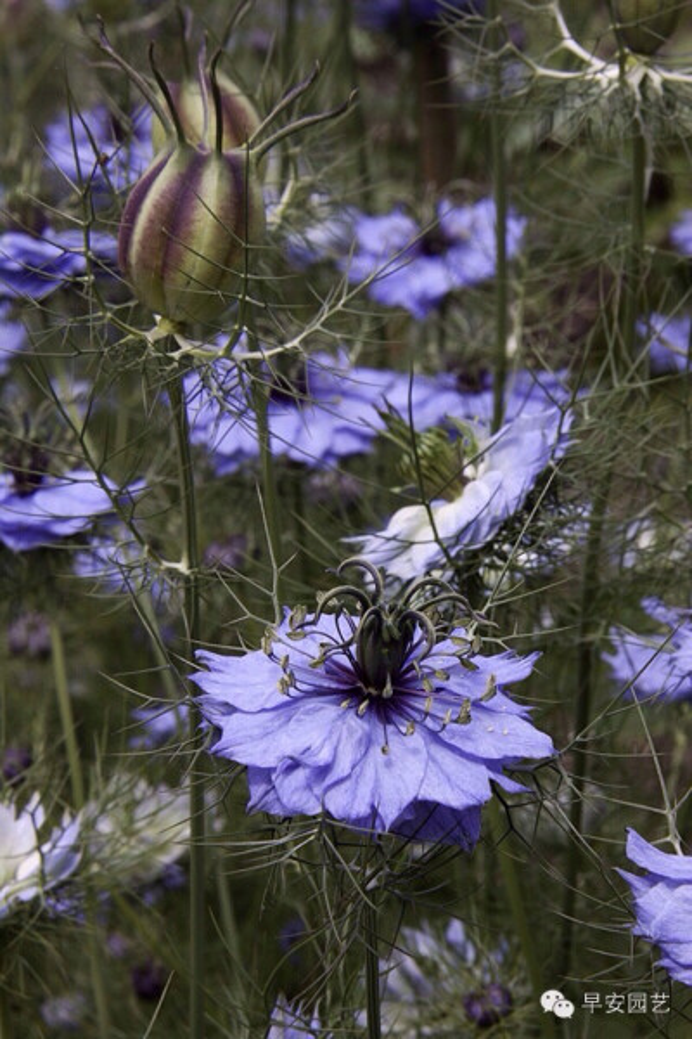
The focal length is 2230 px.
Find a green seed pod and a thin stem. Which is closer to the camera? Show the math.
Green seed pod: at (191, 231), depth: about 28.2 cm
Thin stem: at (583, 707), depth: about 35.9 cm
Compare the depths: 28.2 < 35.9
Closer: green seed pod
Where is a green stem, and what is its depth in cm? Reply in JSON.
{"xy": [194, 716], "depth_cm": 28.3}
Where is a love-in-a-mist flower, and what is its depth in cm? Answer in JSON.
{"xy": [372, 716], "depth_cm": 25.8}
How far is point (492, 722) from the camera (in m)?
0.25
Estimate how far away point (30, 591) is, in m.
0.37
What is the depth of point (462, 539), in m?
0.31
